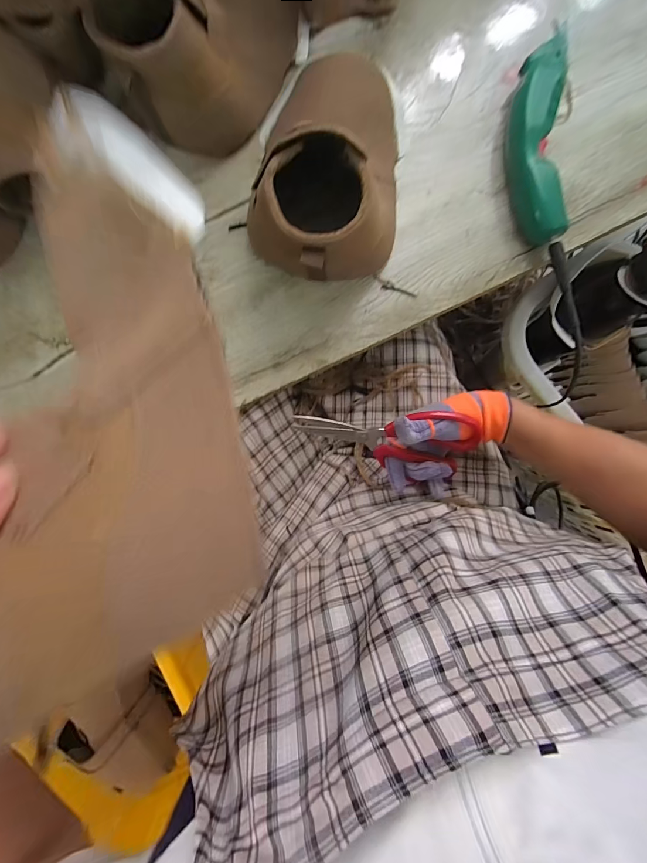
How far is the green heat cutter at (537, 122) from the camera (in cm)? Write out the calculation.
Edges: (537, 47), (538, 247)
True size across the line of sight ≈ 22.2 cm
Apparent size = sqrt((538 - 537)^2 + (247 - 47)^2) = 200 px
Focal length ≈ 360 px
Distance from the camera = focal length * true size / apparent size = 360 * 22.2 / 200 = 40.0 cm
